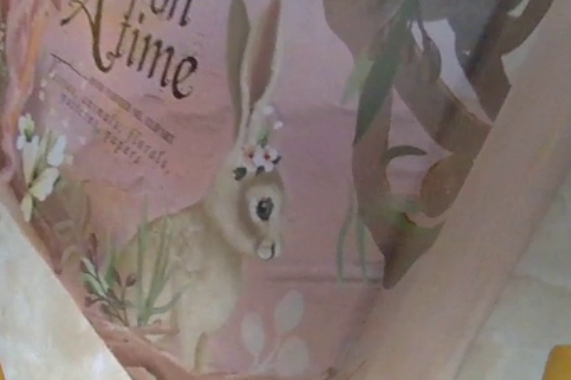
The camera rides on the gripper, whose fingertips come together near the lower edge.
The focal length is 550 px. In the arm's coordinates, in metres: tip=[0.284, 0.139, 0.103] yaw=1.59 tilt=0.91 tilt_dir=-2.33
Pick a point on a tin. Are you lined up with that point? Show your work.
Tin: at (284, 149)
Where the gripper would land, going straight down: (302, 366)
Offset right in the picture: about -0.002 m
Offset up in the picture: about 0.040 m
Picture right, in the arm's axes = (cos(yaw), sin(yaw)) = (cos(1.59), sin(1.59)) = (-0.019, 1.000)
Picture up, in the arm's axes = (-sin(yaw), cos(yaw)) = (-1.000, -0.019)
Move = offset right * picture right + offset up * picture up = -0.002 * (-0.019, 1.000) + 0.040 * (-1.000, -0.019) = (-0.040, -0.003) m
Target = tip + move = (0.284, 0.139) + (-0.040, -0.003) = (0.244, 0.136) m
Length of the move = sqrt((-0.040)^2 + (-0.003)^2) = 0.040 m
Lined up (within 0.02 m)? 0.040 >= 0.02, so no
